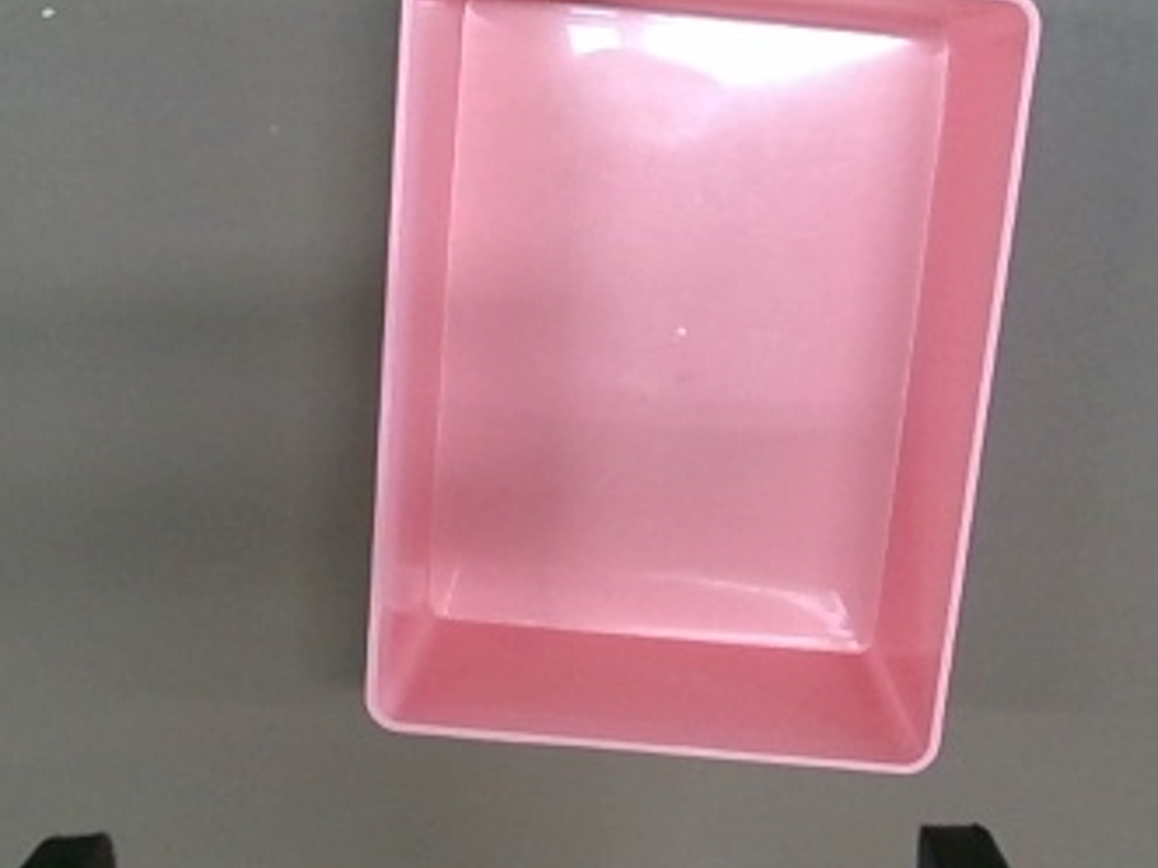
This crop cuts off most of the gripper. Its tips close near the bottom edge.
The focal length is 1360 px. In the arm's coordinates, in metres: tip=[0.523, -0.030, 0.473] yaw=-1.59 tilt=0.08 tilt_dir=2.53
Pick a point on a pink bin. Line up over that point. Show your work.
Pink bin: pixel (404, 358)
Going straight down, the gripper lands at: (622, 301)
Error right in the image ≈ -0.089 m
Error up in the image ≈ -0.014 m
Image right, in the arm's axes = (cos(yaw), sin(yaw)) = (cos(-1.59), sin(-1.59)) = (-0.019, -1.000)
Image up, in the arm's axes = (-sin(yaw), cos(yaw)) = (1.000, -0.019)
Move = error right × image right + error up × image up = -0.089 × (-0.019, -1.000) + (-0.014) × (1.000, -0.019) = (-0.012, 0.089) m
Target = tip + move = (0.523, -0.030) + (-0.012, 0.089) = (0.511, 0.059) m
Length of the move = √((-0.012)² + 0.089²) = 0.090 m
Already lined up (within 0.02 m)? 0.090 ≥ 0.02, so no
